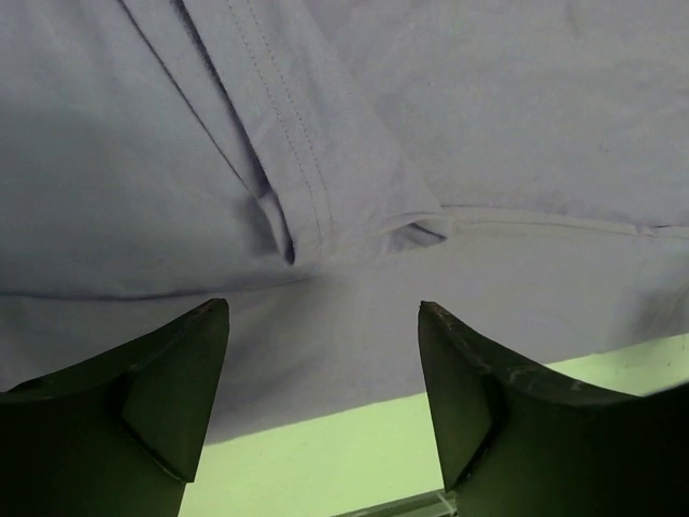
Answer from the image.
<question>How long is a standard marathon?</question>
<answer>About 42.2 kilometres.</answer>
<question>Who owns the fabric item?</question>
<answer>Can't tell from the photo.</answer>
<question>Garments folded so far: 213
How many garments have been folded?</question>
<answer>213 garments have been folded so far.</answer>
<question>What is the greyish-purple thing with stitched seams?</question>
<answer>It is a piece of fabric, likely a garment.</answer>
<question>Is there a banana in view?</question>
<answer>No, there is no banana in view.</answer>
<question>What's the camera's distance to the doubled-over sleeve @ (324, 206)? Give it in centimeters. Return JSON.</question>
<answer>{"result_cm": 16.9}</answer>
